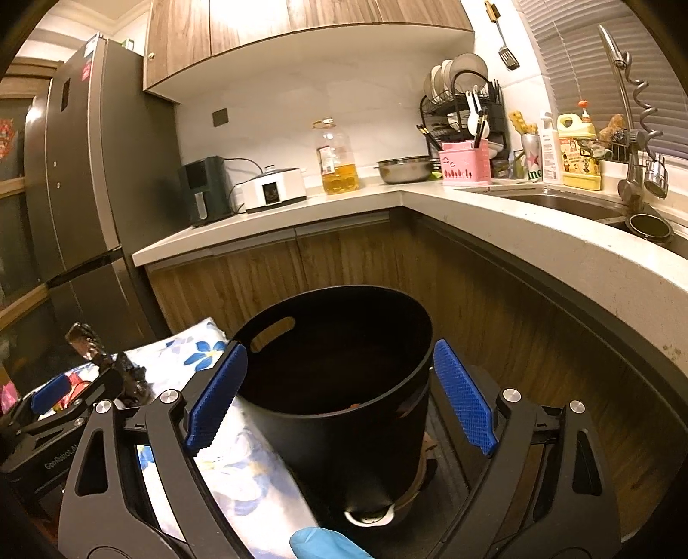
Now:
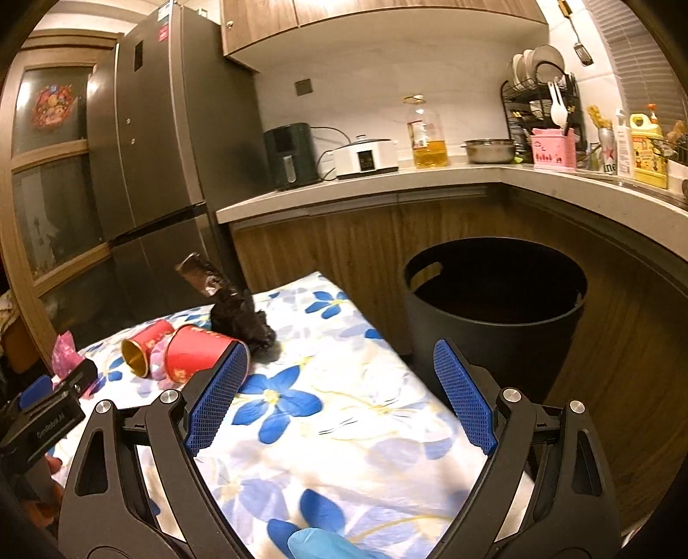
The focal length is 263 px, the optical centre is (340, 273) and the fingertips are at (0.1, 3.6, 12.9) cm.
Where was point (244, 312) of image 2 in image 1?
[121, 369]
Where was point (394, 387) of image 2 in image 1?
[227, 446]
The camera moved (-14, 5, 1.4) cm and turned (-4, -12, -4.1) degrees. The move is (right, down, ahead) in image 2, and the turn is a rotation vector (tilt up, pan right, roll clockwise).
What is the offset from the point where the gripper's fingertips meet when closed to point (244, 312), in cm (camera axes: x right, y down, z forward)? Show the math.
In image 1: (121, 369)
Lens distortion: too large to triangulate
Depth by eye ≈ 27.5 cm
Right of the camera ≈ -10.7 cm
Down from the camera ≈ 4.3 cm
From the fingertips = (right, down, depth) - fingertips = (-10.7, 4.3, 27.5) - (0.1, 3.6, 12.9) = (-10.8, 0.7, 14.6) cm
Is that point where the fingertips would close? no
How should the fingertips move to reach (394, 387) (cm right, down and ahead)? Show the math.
In image 1: (227, 446)
Lens distortion: too large to triangulate
Depth by eye ≈ 23.9 cm
Right of the camera ≈ 5.3 cm
Down from the camera ≈ 11.3 cm
From the fingertips = (right, down, depth) - fingertips = (5.3, 11.3, 23.9) - (0.1, 3.6, 12.9) = (5.2, 7.7, 11.0) cm
Is that point where the fingertips would close? no
